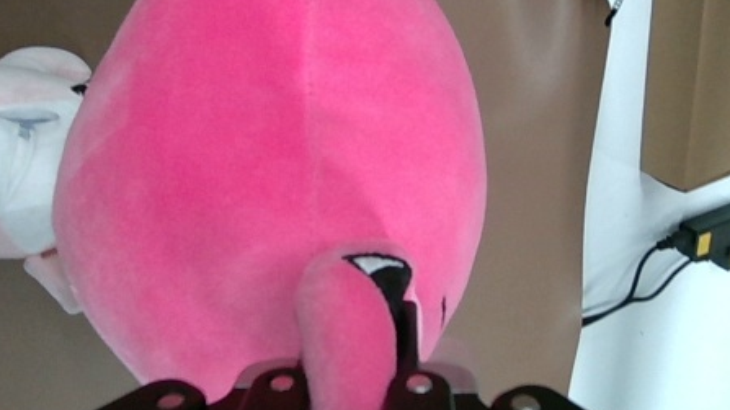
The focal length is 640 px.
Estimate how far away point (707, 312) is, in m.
0.947
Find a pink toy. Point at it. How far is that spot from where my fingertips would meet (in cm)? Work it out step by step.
Where the fingertips would meet: at (368, 363), depth ≈ 16.4 cm
Pink toy: at (275, 146), depth ≈ 15.8 cm
Ahead = object depth - fingertip depth = 15.8 - 16.4 = -0.6 cm
Right of the fingertips ≈ -2.3 cm
Down from the fingertips ≈ -5.7 cm
Straight-line distance = √(ahead² + right² + down²) = √((-0.6)² + (-2.3)² + (-5.7)²) = 6.2 cm
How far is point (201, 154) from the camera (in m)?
0.160
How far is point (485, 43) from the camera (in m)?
0.589
